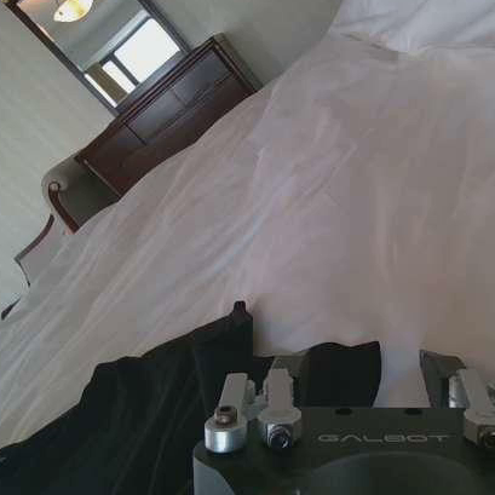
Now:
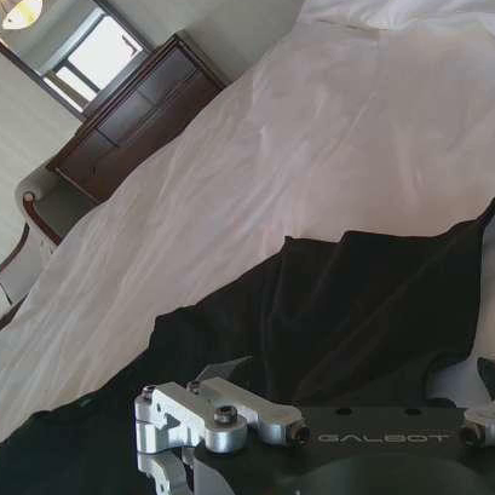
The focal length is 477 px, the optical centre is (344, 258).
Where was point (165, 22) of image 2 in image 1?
[204, 24]
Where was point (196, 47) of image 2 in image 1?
[232, 51]
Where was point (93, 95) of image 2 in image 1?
[132, 90]
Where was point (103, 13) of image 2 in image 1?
[148, 12]
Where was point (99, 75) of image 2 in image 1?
[139, 71]
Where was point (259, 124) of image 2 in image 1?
[259, 144]
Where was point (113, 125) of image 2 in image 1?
[143, 122]
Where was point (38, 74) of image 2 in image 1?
[79, 68]
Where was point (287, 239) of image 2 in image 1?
[236, 305]
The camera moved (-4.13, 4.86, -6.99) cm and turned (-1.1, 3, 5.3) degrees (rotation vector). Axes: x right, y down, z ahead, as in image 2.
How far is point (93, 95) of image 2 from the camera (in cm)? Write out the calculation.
In image 1: (132, 90)
Lens distortion: small
Corrected for the turn = (132, 90) rotated by (1.1, -3, -5.3) degrees = (84, 97)
Disparity in x = 84 - 93 = -9 px, too small to triangulate
Depth ≈ 302.7 cm
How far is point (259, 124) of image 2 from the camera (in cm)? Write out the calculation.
In image 1: (259, 144)
Lens distortion: small
Corrected for the turn = (259, 144) rotated by (1.1, -3, -5.3) degrees = (222, 143)
Disparity in x = 222 - 259 = -37 px
Pixels from centre = 222 - 344 = -122 px
Depth = (focal length · move right - pixels from centre · move ahead) / disparity = (477 · (-4.13) - (-122) · (-6.99)) / (-37) = (-1970.01 - 852.78) / (-37) = -2822.79 / (-37) = 76.3 cm
